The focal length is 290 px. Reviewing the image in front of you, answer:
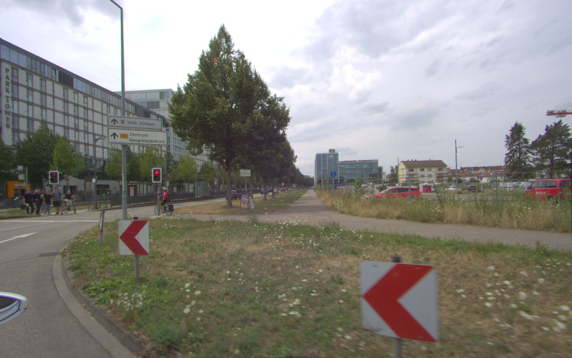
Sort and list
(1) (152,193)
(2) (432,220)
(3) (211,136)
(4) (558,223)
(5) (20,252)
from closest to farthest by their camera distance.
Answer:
(5) (20,252) → (4) (558,223) → (2) (432,220) → (3) (211,136) → (1) (152,193)

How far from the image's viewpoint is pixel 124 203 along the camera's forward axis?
29.8 m

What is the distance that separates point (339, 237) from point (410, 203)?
250 inches

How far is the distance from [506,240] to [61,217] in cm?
2253

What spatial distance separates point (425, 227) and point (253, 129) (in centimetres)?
1350

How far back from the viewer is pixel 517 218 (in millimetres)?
10229

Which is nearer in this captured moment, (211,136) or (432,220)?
(432,220)

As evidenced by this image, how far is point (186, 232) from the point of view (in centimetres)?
1095

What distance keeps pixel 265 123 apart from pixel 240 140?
96.5 inches

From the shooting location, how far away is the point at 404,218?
13225mm

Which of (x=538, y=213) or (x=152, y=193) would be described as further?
(x=152, y=193)

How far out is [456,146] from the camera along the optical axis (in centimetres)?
5091

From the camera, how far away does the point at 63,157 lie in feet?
120

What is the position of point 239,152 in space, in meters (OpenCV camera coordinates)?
(-3.47, -2.29, 21.96)

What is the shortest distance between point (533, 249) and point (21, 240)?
14937 mm

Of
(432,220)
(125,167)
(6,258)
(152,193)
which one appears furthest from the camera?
(125,167)

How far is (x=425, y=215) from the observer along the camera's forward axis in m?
12.4

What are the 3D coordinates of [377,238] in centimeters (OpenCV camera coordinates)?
(256, 145, 822)

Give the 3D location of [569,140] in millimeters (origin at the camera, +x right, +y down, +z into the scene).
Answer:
(71504, -10624, 73880)

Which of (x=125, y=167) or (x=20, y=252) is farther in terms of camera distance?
(x=125, y=167)

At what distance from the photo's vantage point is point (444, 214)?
39.3ft

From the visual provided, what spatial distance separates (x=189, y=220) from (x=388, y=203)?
10.6m

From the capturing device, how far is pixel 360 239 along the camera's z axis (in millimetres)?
8441
